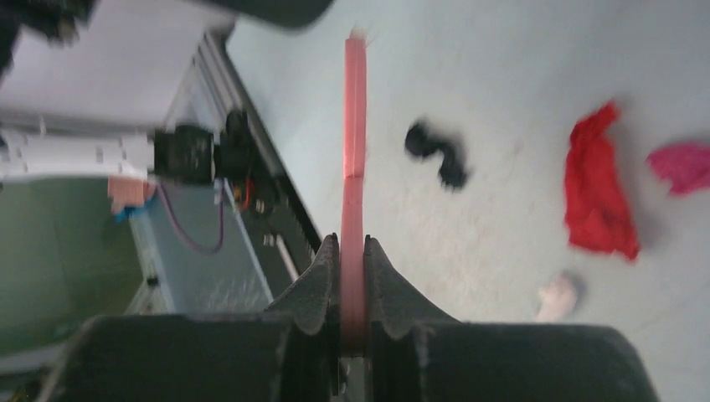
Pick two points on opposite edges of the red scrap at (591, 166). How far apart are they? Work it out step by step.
Physical size ≈ 10.8 cm
Edges: (584, 117), (605, 253)
Size in pixels = √((605 − 584)² + (253 − 117)²) = 138 px
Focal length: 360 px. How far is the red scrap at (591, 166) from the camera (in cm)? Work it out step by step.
Depth = focal length × physical size / size in pixels = 360 × 10.8 / 138 = 28.2 cm
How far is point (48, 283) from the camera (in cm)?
146.4
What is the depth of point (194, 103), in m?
0.742
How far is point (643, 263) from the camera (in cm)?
27.2
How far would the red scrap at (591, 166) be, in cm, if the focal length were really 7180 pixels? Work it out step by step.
Depth = focal length × physical size / size in pixels = 7180 × 10.8 / 138 = 561.9 cm
